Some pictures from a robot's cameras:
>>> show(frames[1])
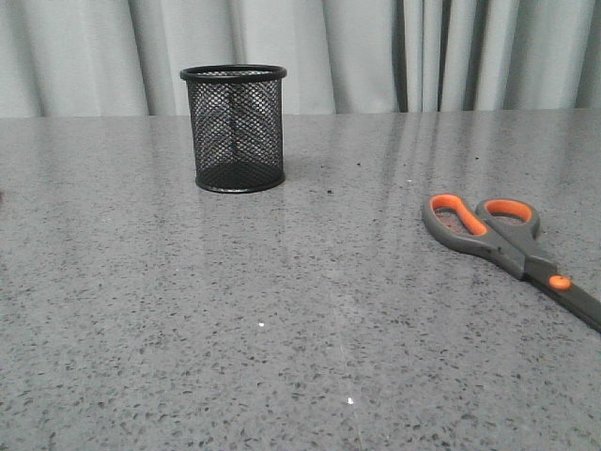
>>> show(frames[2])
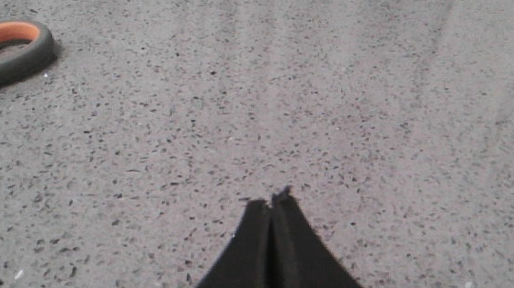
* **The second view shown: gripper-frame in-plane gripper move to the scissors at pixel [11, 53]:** left: 12.6 cm; up: 1.9 cm
